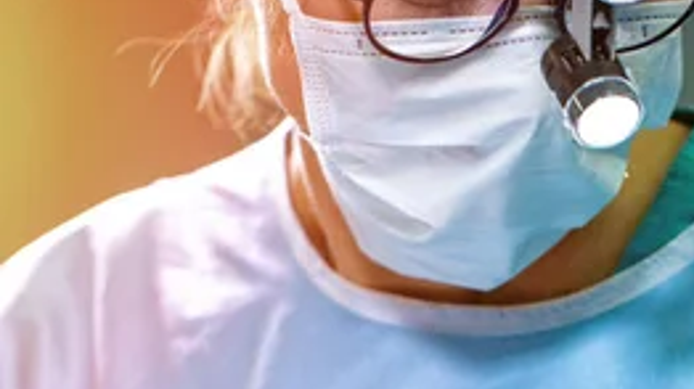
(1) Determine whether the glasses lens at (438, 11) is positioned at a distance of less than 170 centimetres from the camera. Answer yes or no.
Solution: Yes.
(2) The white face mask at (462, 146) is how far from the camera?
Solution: Roughly 90.3 centimetres.
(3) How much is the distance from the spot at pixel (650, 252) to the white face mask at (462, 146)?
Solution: Roughly 9.4 centimetres.
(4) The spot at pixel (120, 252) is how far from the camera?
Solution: Roughly 102.6 centimetres.
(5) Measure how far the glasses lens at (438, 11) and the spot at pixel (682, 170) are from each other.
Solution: Roughly 13.4 centimetres.
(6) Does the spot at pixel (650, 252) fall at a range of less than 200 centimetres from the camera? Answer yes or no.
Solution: Yes.
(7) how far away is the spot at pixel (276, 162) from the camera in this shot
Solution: Roughly 105.7 centimetres.
